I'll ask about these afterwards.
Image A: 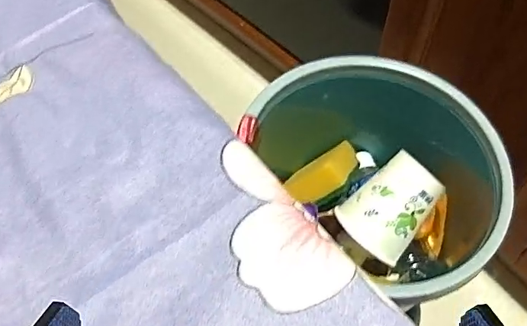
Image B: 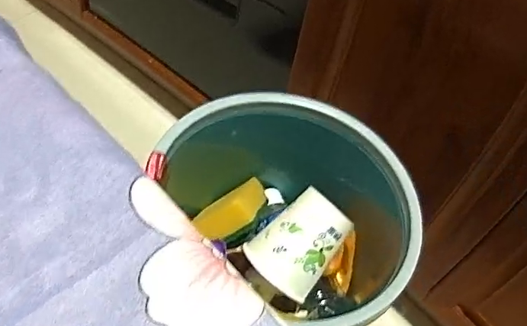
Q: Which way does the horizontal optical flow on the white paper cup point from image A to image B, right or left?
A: left
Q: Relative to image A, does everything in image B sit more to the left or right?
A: left
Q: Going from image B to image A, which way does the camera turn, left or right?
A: left
